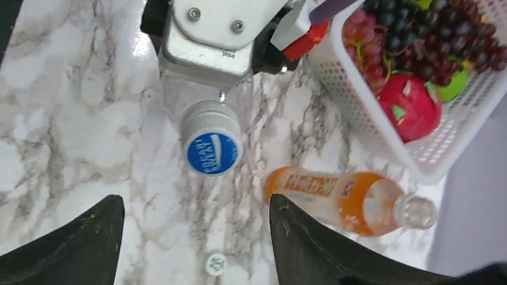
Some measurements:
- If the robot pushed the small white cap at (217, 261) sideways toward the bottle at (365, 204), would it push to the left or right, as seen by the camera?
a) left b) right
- b
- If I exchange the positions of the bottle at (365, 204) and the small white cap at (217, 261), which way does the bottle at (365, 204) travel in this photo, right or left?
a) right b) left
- b
